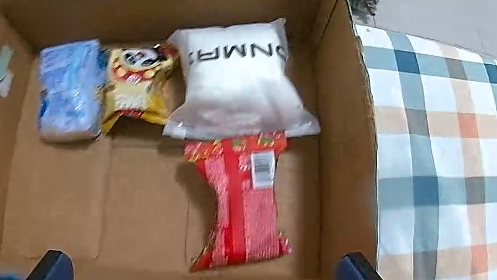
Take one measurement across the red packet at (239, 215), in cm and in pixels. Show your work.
Actual size ~ 10.1 cm
Endpoints: (235, 139), (242, 264)
Size in pixels = sqrt((242 - 235)**2 + (264 - 139)**2) = 125 px
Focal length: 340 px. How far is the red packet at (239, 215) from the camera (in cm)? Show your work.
Depth = focal length * actual size / size in pixels = 340 * 10.1 / 125 = 27.5 cm
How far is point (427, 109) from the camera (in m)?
0.30
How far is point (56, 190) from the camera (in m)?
0.32
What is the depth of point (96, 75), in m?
0.31
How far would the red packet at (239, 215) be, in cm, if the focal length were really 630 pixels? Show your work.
Depth = focal length * actual size / size in pixels = 630 * 10.1 / 125 = 50.9 cm
